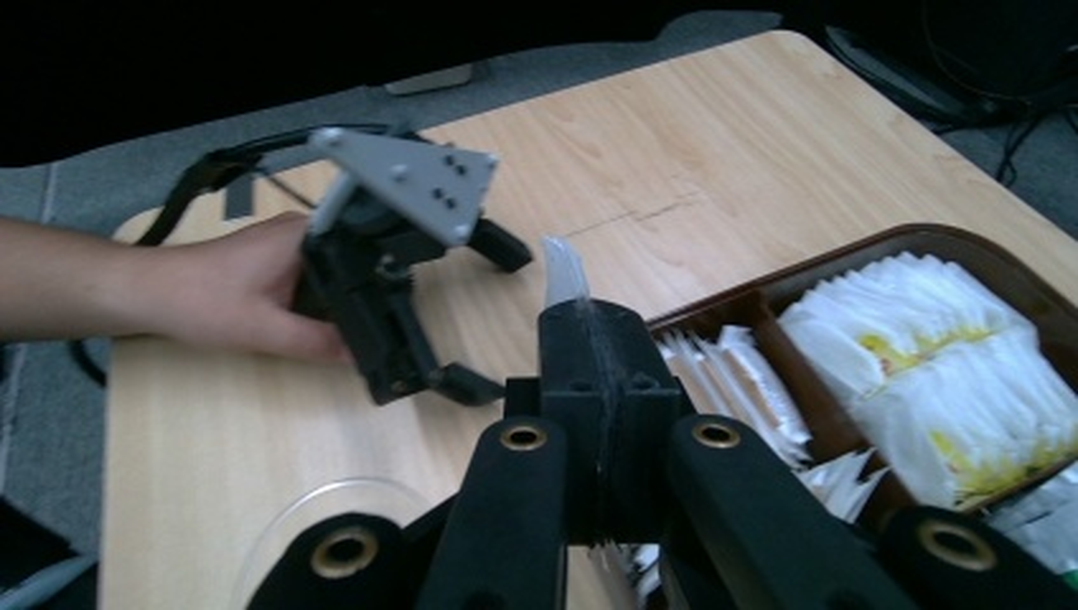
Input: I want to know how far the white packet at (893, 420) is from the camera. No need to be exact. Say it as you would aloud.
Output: Twenty-six centimetres
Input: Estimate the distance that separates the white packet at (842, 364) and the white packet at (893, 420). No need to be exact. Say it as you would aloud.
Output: Four centimetres
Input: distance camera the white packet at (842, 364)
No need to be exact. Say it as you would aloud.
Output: Twenty-eight centimetres
